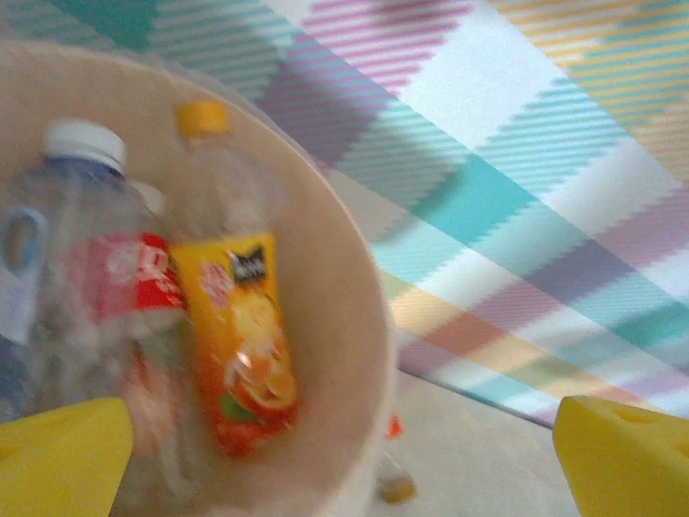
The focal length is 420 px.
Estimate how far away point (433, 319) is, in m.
0.564
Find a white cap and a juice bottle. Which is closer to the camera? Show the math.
White cap: pixel (72, 137), depth ≈ 19.1 cm
Juice bottle: pixel (223, 241), depth ≈ 23.9 cm
Depths: 19.1 < 23.9
Closer: white cap
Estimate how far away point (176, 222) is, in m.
0.260
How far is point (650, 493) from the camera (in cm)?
6.6
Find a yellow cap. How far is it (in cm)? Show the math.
Location: (199, 117)
Endpoints: (176, 120), (227, 115)
Apparent size = sqrt((227 - 176)^2 + (120 - 115)^2) = 51 px
Physical size ≈ 2.8 cm
Depth = focal length * physical size / apparent size = 420 * 2.8 / 51 = 23.1 cm
